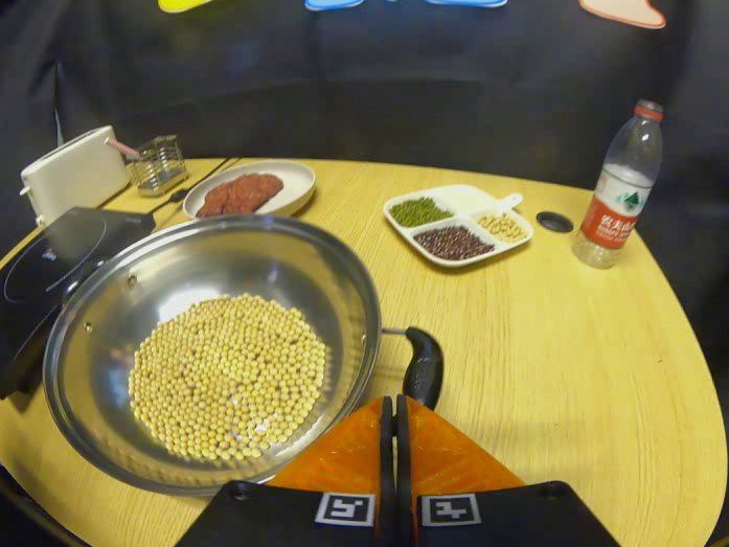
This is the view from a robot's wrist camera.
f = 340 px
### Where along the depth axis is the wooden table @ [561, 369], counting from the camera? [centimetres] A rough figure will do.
24 centimetres

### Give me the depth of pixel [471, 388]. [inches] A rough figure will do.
9 inches

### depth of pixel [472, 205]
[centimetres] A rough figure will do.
44 centimetres

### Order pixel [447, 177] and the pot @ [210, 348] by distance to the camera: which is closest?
the pot @ [210, 348]

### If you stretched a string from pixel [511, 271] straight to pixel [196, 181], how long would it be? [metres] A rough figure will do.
0.59 metres

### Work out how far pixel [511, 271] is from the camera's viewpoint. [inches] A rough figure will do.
14 inches

